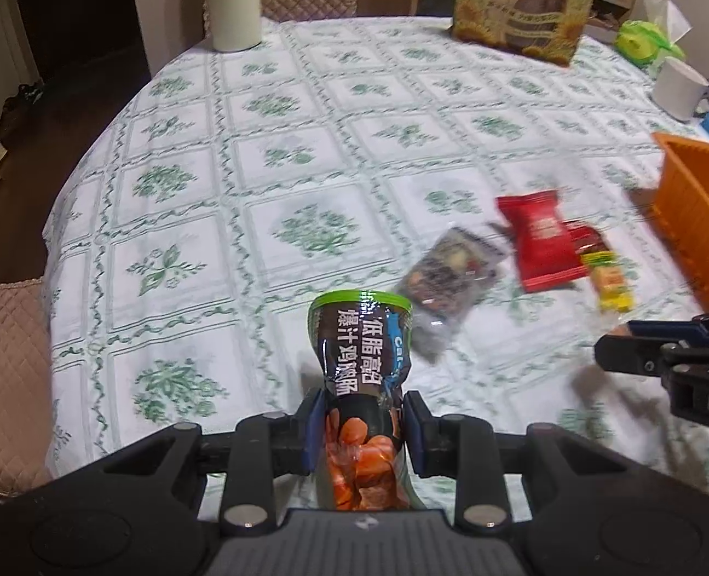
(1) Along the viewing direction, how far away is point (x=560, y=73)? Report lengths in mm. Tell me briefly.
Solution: Roughly 466 millimeters.
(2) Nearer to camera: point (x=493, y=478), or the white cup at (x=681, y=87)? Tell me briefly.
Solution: Going with point (x=493, y=478).
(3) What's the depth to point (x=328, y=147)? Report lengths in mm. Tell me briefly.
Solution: The depth is 319 millimeters.
